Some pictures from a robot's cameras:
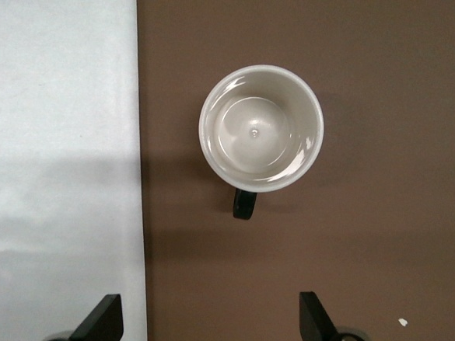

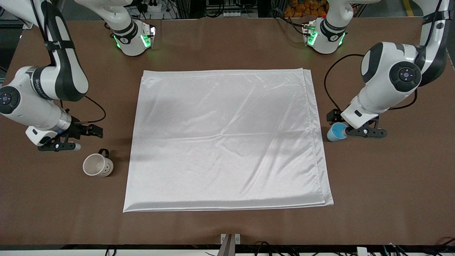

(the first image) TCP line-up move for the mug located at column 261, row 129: Right by 42 mm, then up by 102 mm.
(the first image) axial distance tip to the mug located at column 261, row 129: 157 mm.
